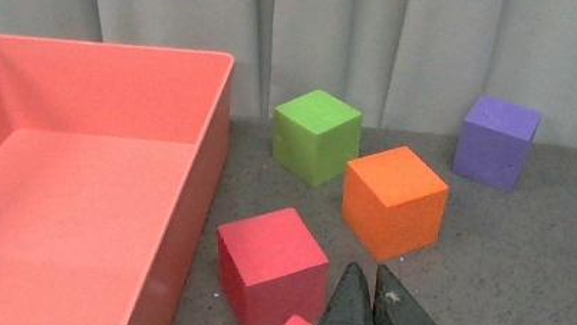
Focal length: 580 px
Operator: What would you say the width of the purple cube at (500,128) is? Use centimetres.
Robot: 6.3 centimetres wide.
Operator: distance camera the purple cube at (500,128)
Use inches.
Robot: Depth: 20.8 inches.
